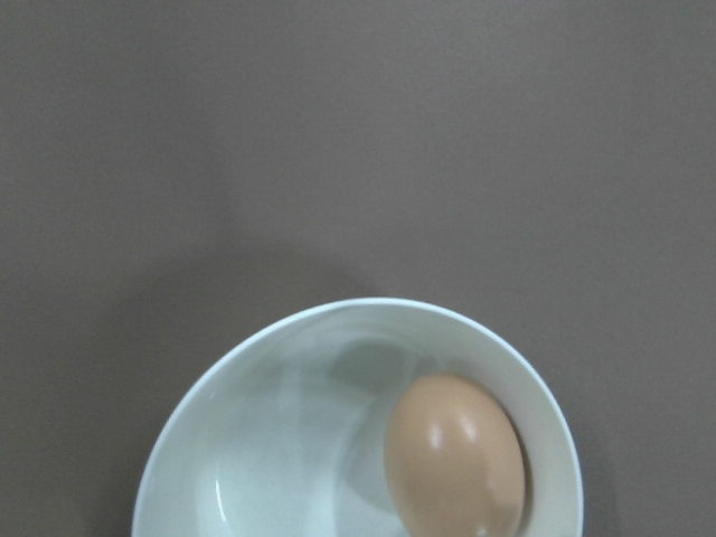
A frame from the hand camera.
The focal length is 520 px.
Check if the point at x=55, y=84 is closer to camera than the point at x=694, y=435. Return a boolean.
True
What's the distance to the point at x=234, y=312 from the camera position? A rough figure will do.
7 inches
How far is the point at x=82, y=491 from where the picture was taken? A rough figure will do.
6 inches
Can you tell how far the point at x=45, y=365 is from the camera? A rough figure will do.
6 inches
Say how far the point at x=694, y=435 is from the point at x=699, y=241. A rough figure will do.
3 inches
